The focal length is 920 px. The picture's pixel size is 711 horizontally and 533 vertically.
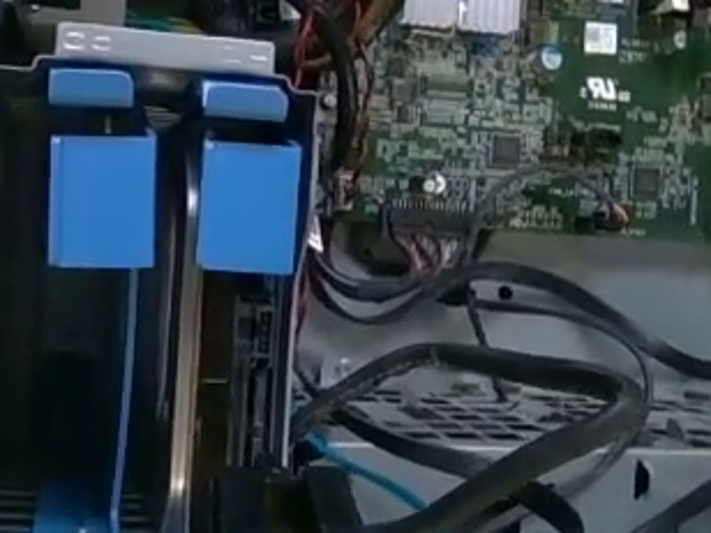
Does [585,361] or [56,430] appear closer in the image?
[56,430]

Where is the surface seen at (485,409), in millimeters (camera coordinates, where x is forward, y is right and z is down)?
(312, 41, 47)

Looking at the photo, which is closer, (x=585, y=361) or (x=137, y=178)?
(x=137, y=178)

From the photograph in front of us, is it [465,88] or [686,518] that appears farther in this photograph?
[465,88]

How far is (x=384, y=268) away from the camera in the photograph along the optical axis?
34.0cm

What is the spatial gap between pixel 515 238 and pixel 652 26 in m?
0.096

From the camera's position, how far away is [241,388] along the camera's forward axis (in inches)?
7.47

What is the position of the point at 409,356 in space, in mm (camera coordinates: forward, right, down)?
(338, 18, 32)

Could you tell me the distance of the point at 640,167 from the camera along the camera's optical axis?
367 mm

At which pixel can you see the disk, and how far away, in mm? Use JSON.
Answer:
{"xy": [248, 243], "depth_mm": 183}

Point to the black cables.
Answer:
(536, 370)

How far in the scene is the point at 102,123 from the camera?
0.586ft

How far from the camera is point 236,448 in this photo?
0.191 metres

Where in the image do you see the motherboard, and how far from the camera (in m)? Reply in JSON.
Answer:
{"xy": [578, 56], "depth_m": 0.356}

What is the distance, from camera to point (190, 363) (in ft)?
0.618

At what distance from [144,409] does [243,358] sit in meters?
0.036

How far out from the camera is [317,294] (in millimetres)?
335

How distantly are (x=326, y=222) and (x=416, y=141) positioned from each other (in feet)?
0.144

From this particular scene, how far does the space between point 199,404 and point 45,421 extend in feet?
0.465

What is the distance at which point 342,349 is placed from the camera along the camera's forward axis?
13.51 inches
